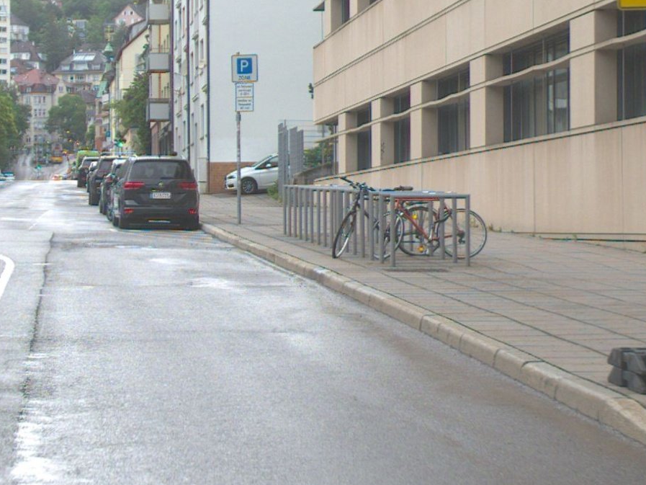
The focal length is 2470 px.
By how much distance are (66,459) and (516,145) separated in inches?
1328

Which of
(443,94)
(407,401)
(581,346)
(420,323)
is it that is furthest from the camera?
(443,94)

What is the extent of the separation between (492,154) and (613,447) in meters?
35.0

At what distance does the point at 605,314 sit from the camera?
821 inches

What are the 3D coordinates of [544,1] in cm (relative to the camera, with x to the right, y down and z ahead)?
(382, -413, 4257)

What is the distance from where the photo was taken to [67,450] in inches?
494

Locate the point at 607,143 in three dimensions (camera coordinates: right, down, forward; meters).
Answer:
(4.31, -1.49, 37.46)

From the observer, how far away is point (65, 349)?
18.9 meters

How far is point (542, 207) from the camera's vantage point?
43.1 meters

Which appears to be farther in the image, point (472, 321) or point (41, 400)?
point (472, 321)

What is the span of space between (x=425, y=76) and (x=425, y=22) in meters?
1.24

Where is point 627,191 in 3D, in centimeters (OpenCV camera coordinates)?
(449, -75, 3652)

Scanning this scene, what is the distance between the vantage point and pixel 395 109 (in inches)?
2478

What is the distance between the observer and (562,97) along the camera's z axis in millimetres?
46555

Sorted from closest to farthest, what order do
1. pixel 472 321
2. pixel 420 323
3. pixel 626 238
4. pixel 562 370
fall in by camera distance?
pixel 562 370 → pixel 472 321 → pixel 420 323 → pixel 626 238

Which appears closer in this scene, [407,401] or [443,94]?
[407,401]

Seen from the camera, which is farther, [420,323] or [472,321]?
[420,323]

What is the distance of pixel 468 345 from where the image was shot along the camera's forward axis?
19276mm

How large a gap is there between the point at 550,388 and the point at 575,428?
2.13m

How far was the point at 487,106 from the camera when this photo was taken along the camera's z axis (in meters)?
54.8

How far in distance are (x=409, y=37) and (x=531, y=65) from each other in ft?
46.1

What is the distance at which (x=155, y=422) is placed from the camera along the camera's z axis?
45.8 feet

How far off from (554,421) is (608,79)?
23.6m
